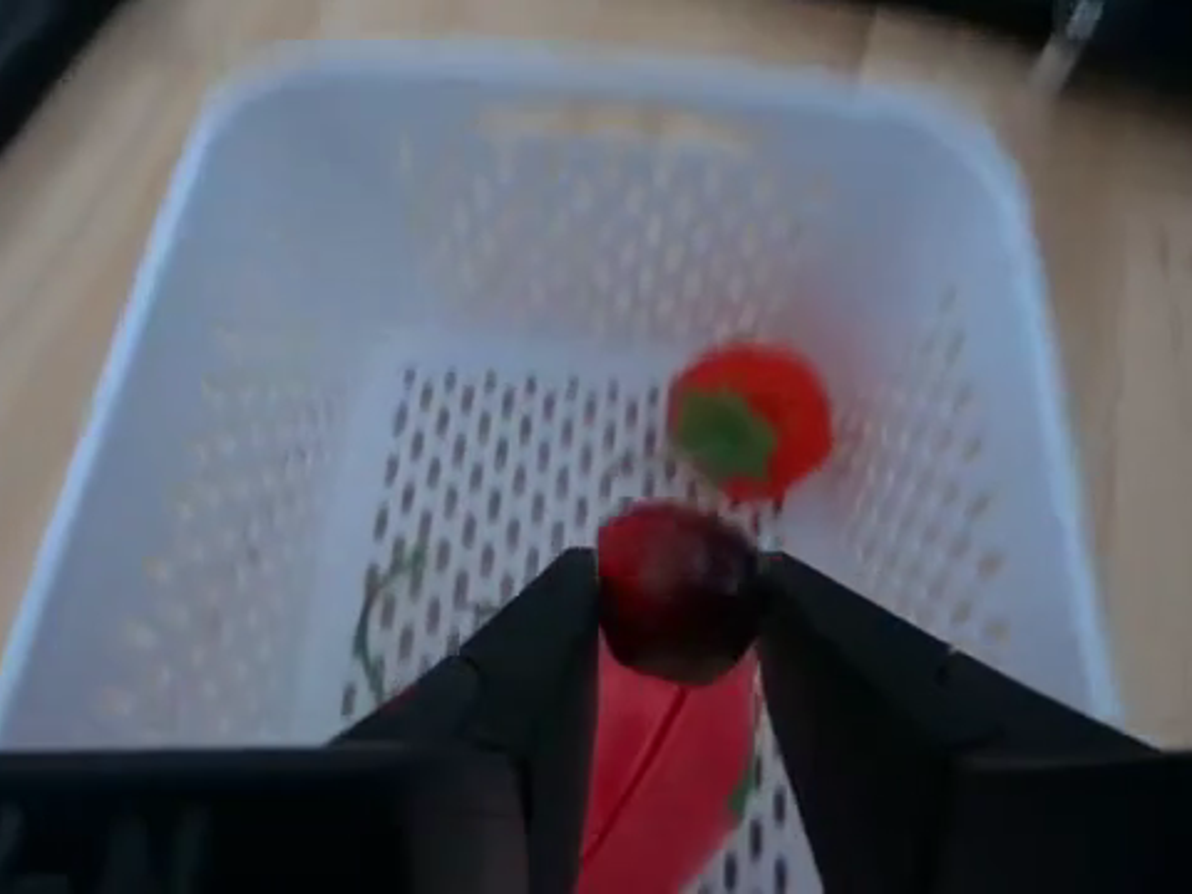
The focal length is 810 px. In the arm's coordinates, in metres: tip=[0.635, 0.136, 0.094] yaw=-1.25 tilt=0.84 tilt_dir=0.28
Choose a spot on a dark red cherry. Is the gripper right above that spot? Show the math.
Dark red cherry: at (676, 589)
Where the gripper would land: (678, 595)
Offset right in the image ≈ -0.002 m
Offset up in the image ≈ -0.003 m
Image right, in the arm's axes = (cos(yaw), sin(yaw)) = (cos(-1.25), sin(-1.25)) = (0.315, -0.949)
Image up, in the arm's axes = (-sin(yaw), cos(yaw)) = (0.949, 0.315)
Move = offset right × image right + offset up × image up = -0.002 × (0.315, -0.949) + (-0.003) × (0.949, 0.315) = (-0.003, 0.001) m
Target = tip + move = (0.635, 0.136) + (-0.003, 0.001) = (0.632, 0.137) m
Length of the move = √((-0.003)² + 0.001²) = 0.003 m
Lined up (within 0.02 m)? 0.003 < 0.02, so yes
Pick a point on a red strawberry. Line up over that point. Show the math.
Red strawberry: at (751, 415)
Where the gripper would land: (678, 595)
Offset right in the image ≈ 0.026 m
Offset up in the image ≈ 0.061 m
Image right, in the arm's axes = (cos(yaw), sin(yaw)) = (cos(-1.25), sin(-1.25)) = (0.315, -0.949)
Image up, in the arm's axes = (-sin(yaw), cos(yaw)) = (0.949, 0.315)
Move = offset right × image right + offset up × image up = 0.026 × (0.315, -0.949) + 0.061 × (0.949, 0.315) = (0.066, -0.005) m
Target = tip + move = (0.635, 0.136) + (0.066, -0.005) = (0.701, 0.131) m
Length of the move = √(0.066² + (-0.005)²) = 0.066 m
Lined up already (within 0.02 m)? 0.066 ≥ 0.02, so no
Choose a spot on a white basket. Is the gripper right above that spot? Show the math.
White basket: at (202, 473)
Where the gripper would land: (678, 595)
Offset right in the image ≈ -0.085 m
Offset up in the image ≈ 0.033 m
Image right, in the arm's axes = (cos(yaw), sin(yaw)) = (cos(-1.25), sin(-1.25)) = (0.315, -0.949)
Image up, in the arm's axes = (-sin(yaw), cos(yaw)) = (0.949, 0.315)
Move = offset right × image right + offset up × image up = -0.085 × (0.315, -0.949) + 0.033 × (0.949, 0.315) = (0.005, 0.091) m
Target = tip + move = (0.635, 0.136) + (0.005, 0.091) = (0.640, 0.227) m
Length of the move = √(0.005² + 0.091²) = 0.091 m
Lined up (within 0.02 m)? 0.091 ≥ 0.02, so no
